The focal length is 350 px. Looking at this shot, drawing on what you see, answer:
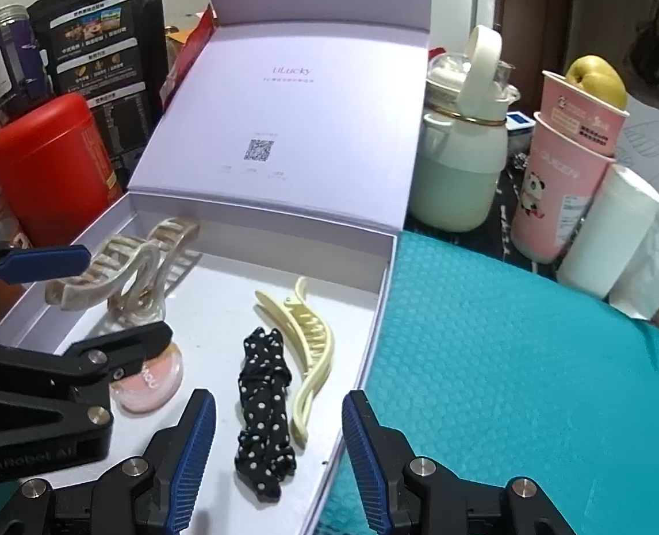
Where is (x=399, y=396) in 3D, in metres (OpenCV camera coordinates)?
(0.044, 0.076, 0.201)

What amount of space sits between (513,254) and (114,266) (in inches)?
13.64

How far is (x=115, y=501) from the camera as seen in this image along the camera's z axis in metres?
0.053

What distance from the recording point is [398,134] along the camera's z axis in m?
0.241

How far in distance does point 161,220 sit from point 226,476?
0.209m

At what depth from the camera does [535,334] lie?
235 millimetres

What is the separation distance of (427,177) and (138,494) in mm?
297

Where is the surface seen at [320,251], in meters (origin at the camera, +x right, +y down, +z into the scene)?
(-0.006, -0.011, 0.247)

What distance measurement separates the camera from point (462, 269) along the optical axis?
27.5cm

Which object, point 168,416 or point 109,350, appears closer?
point 109,350

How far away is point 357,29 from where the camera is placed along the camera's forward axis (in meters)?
0.284

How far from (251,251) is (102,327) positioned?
0.129 metres

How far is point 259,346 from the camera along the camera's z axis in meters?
0.195

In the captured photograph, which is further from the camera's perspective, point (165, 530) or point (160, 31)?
point (160, 31)

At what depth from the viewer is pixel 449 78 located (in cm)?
24.9

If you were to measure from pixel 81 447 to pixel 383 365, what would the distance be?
0.582ft

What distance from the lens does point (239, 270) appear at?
10.60 inches

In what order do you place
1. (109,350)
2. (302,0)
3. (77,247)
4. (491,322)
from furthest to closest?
(302,0), (491,322), (77,247), (109,350)

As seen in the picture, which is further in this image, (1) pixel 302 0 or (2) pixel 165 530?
(1) pixel 302 0

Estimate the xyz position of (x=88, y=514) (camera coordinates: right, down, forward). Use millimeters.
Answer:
(-52, 54, 50)

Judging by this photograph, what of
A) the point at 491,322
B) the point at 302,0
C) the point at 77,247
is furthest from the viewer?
the point at 302,0

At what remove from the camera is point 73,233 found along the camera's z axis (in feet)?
0.776

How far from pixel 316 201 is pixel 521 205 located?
21.3 centimetres
